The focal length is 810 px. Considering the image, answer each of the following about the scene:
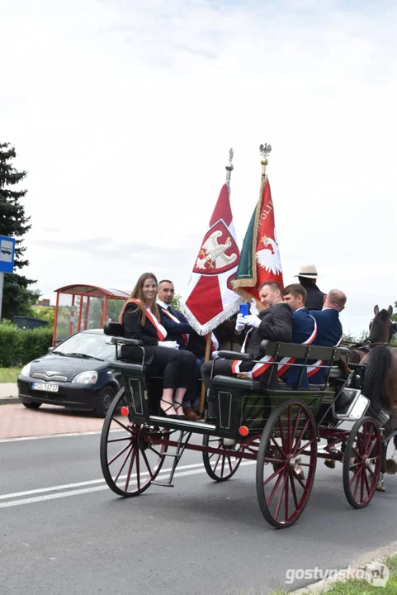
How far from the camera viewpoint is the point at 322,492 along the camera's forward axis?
27.5ft

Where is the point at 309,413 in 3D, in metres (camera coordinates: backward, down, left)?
(-6.74, 0.97, -0.93)

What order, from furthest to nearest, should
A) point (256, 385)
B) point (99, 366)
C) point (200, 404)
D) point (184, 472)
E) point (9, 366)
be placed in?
point (9, 366) > point (99, 366) > point (184, 472) > point (200, 404) > point (256, 385)

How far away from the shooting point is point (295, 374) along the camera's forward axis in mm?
6844

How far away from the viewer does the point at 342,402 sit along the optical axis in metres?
8.05

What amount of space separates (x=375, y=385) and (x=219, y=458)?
182 cm

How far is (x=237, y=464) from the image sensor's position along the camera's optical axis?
8.52 metres

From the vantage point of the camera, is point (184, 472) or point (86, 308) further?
point (86, 308)

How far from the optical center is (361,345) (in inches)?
359

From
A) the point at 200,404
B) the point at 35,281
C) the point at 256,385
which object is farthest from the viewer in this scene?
the point at 35,281

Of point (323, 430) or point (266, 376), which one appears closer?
point (266, 376)

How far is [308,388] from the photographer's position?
7047 mm

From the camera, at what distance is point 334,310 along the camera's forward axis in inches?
306

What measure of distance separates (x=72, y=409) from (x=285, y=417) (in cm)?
860

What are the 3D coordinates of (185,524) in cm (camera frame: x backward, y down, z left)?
(-645, 181, 11)

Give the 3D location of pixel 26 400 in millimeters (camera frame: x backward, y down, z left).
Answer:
(-14773, 1885, 3149)

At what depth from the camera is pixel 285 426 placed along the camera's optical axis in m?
6.55

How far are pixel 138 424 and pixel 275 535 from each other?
1.59 m

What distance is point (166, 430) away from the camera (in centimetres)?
743

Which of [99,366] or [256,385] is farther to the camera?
[99,366]

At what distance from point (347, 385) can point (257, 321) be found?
6.62ft

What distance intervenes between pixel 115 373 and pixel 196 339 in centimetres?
698

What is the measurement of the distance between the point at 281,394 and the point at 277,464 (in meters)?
0.56
